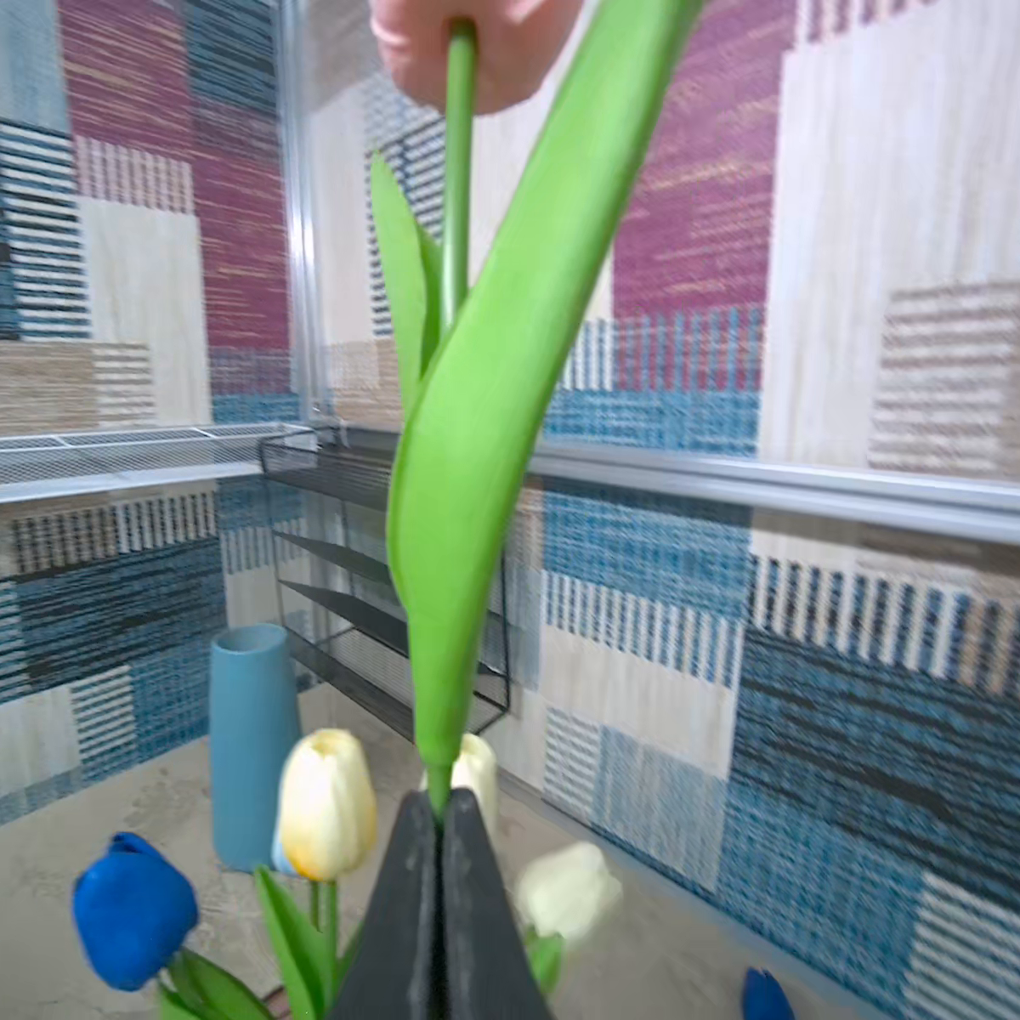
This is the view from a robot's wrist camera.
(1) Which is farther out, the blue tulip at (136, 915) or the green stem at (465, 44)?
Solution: The blue tulip.
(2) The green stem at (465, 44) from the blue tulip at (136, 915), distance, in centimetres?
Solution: 25.3 centimetres.
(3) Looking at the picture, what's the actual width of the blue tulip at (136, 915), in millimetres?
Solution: 41 millimetres.
